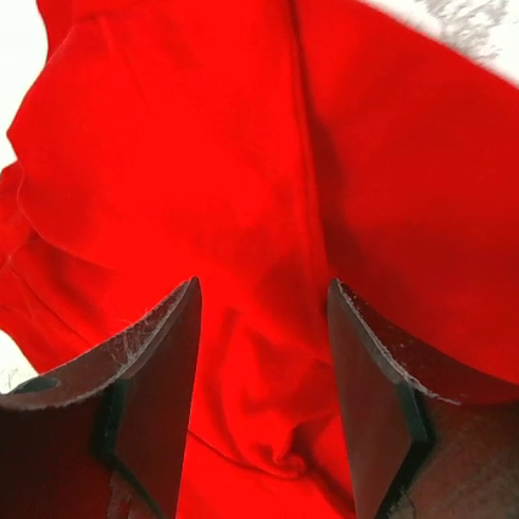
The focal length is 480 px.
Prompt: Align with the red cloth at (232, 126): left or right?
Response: left

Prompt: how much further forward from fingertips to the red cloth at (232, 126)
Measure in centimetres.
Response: about 6.8 centimetres

